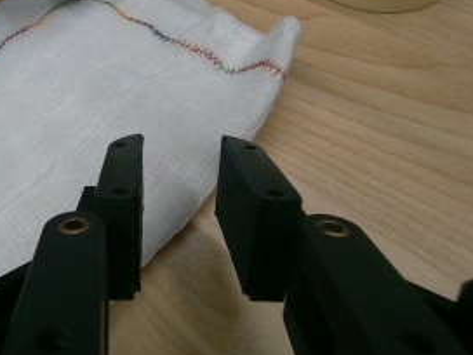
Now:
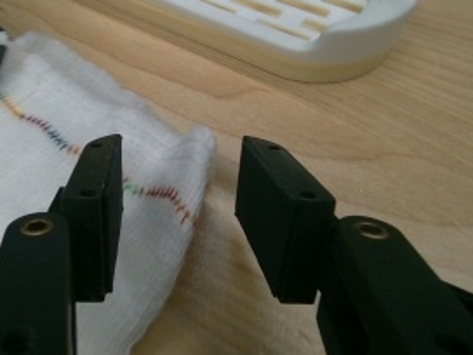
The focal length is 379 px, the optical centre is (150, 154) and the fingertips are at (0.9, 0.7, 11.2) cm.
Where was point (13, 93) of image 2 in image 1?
[121, 2]
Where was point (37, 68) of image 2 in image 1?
out of view
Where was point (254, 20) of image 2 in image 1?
out of view
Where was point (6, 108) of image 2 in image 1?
[116, 12]
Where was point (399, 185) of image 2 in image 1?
[447, 86]
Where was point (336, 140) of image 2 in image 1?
[394, 53]
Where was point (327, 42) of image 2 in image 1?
out of view
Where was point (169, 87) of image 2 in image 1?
[250, 9]
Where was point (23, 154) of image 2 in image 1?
[134, 42]
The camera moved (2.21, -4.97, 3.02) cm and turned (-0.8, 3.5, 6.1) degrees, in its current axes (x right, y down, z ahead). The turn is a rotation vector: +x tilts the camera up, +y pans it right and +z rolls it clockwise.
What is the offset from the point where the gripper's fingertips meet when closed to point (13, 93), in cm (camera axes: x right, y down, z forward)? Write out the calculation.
In image 1: (121, 2)
Lens distortion: small
With the camera's turn undone = (121, 2) rotated by (0.8, -3.5, -6.1) degrees = (81, 0)
Shift in y = 0 - 93 = -93 px
Pixels from centre = 0 - 154 = -154 px
Depth = (focal length * move down - pixels from centre * move ahead) / shift = (379 * (-4.97) - (-154) * 3.02) / (-93) = (-1883.63 - (-465.08)) / (-93) = -1418.55 / (-93) = 15.3 cm
Right of the camera = (x - centre x) * depth / focal length = (13 - 150) * 15.3 / 379 = -5.5 cm
Down from the camera = (y - centre y) * depth / focal length = (93 - 154) * 15.3 / 379 = -2.5 cm
Offset = (right, down, depth) - fingertips = (-5.5, -2.5, 15.3) - (0.9, 0.7, 11.2) = (-6.4, -3.2, 4.1) cm
Is that point where the fingertips would close? no
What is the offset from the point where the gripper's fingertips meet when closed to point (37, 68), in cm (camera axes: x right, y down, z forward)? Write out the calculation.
In image 1: out of view, so can't triangulate
Estimated depth ≈ 15.6 cm
Right of the camera = (x - centre x) * depth / focal length = (37 - 150) * 15.6 / 379 = -4.7 cm
Down from the camera = (y - centre y) * depth / focal length = (68 - 154) * 15.6 / 379 = -3.5 cm
Offset = (right, down, depth) - fingertips = (-4.7, -3.5, 15.6) - (0.9, 0.7, 11.2) = (-5.6, -4.2, 4.4) cm
Is that point where the fingertips would close? no
